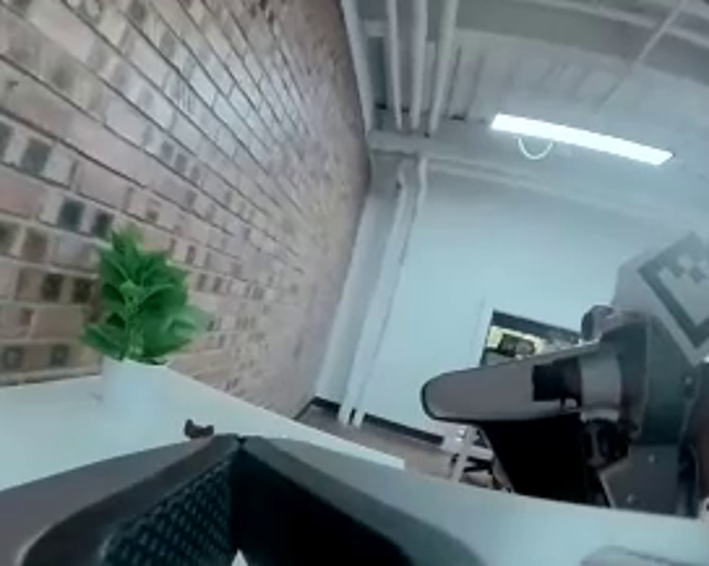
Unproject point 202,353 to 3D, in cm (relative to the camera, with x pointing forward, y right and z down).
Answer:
(109.7, -44.0, 21.6)

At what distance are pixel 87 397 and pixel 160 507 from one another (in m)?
0.625

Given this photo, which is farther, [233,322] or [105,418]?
[233,322]

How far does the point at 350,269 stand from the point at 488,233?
1.324m

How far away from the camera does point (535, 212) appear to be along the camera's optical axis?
3753mm

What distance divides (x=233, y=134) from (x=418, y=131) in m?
2.592

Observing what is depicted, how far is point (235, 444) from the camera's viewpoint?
0.101 meters

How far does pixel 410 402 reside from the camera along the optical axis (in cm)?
365.1

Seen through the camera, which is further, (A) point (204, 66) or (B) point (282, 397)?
(B) point (282, 397)

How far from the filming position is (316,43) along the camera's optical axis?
1.418 metres

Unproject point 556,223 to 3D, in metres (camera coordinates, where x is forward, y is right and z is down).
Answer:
(3.744, 1.925, -0.531)

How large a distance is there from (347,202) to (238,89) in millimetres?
1996

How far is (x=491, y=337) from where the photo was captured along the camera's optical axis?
3.674 metres

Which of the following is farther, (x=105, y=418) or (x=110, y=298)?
(x=110, y=298)

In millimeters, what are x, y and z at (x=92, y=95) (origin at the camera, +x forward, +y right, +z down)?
(462, -380, -287)

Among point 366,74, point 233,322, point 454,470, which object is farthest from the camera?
point 454,470

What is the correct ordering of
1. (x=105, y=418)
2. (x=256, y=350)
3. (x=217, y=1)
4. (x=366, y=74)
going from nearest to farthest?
1. (x=105, y=418)
2. (x=217, y=1)
3. (x=256, y=350)
4. (x=366, y=74)

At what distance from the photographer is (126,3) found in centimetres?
46.4

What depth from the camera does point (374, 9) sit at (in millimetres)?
2094

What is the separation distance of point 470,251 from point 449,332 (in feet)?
2.472

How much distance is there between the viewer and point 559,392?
208mm

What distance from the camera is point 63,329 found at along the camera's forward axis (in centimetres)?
53.1

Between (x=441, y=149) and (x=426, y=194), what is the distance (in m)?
0.601
